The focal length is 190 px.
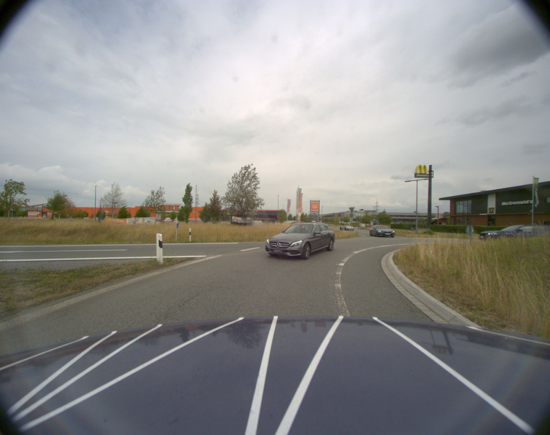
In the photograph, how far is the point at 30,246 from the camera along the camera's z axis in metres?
12.6

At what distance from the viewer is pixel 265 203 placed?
3303 centimetres

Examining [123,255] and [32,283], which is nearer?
[32,283]

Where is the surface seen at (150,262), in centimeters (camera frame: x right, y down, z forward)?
(-496, 168, 760)

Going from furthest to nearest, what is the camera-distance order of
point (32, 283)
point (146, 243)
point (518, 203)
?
1. point (518, 203)
2. point (146, 243)
3. point (32, 283)

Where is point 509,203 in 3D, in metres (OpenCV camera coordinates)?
(48.99, -3.33, 40.58)

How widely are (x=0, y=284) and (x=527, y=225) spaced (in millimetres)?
65099

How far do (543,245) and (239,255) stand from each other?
11389 mm

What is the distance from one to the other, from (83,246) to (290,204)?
58880mm

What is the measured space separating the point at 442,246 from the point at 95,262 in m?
16.3

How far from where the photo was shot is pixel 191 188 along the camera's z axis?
30.1m

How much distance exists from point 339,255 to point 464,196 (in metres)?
63.4

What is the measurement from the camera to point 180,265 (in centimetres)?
718

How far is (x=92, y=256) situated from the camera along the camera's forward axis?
28.7 feet

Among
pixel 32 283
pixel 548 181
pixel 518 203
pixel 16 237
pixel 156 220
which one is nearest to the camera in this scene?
pixel 32 283

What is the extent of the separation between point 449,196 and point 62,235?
78.1 meters

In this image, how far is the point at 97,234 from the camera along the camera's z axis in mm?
17328

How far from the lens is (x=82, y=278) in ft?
18.6

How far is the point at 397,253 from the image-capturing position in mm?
7775

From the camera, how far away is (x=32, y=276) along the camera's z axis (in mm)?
5779

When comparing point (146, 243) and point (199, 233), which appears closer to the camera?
point (146, 243)

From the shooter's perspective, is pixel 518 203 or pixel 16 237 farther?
pixel 518 203

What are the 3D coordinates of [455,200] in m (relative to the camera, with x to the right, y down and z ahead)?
(51.01, -5.48, 54.83)
